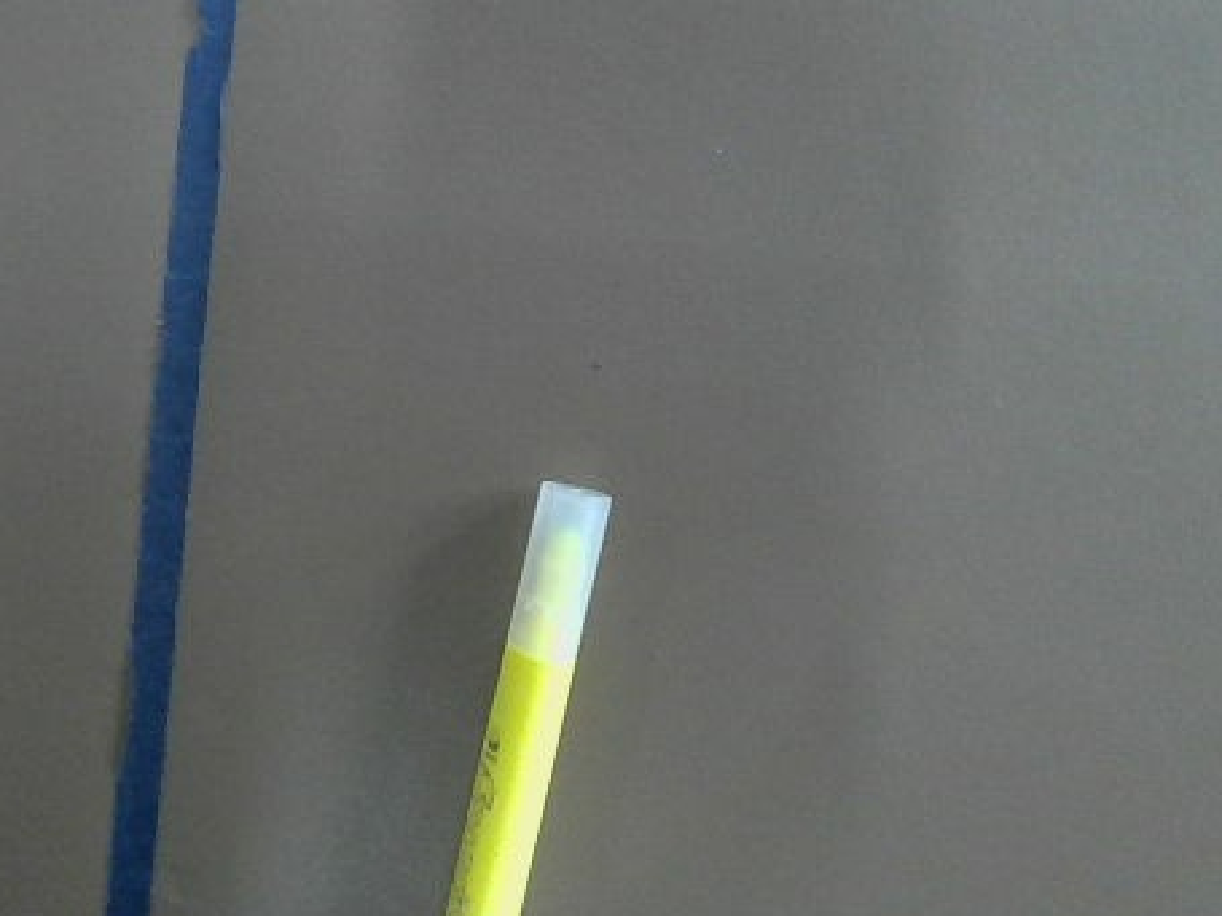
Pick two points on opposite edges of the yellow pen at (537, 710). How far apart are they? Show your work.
Actual size ~ 1.5 cm
Endpoints: (495, 701), (563, 716)
Size in pixels = sqrt((563 - 495)**2 + (716 - 701)**2) = 70 px
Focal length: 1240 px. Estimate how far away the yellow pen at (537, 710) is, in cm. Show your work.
Distance from the camera = focal length * actual size / size in pixels = 1240 * 1.5 / 70 = 26.6 cm
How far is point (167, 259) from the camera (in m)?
0.277
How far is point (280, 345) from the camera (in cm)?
27.7
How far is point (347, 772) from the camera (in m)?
0.274
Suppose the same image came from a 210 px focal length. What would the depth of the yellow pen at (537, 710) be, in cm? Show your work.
Distance from the camera = focal length * actual size / size in pixels = 210 * 1.5 / 70 = 4.5 cm
